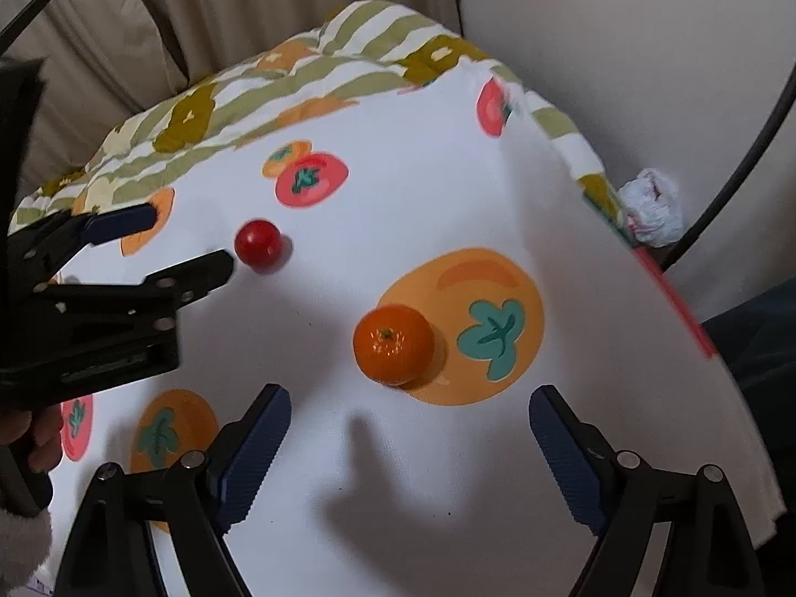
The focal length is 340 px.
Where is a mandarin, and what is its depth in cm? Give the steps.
Pixel: (394, 344)
Endpoints: (389, 304), (402, 387)
Apparent size = sqrt((402 - 389)^2 + (387 - 304)^2) = 84 px
Actual size ≈ 3.8 cm
Distance = focal length * actual size / apparent size = 340 * 3.8 / 84 = 15.4 cm
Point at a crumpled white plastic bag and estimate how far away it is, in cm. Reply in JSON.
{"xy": [654, 206], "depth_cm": 48.2}
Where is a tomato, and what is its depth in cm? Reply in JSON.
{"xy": [258, 246], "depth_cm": 19.0}
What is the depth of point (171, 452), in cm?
15.6
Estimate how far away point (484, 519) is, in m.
0.12
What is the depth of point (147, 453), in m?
0.16
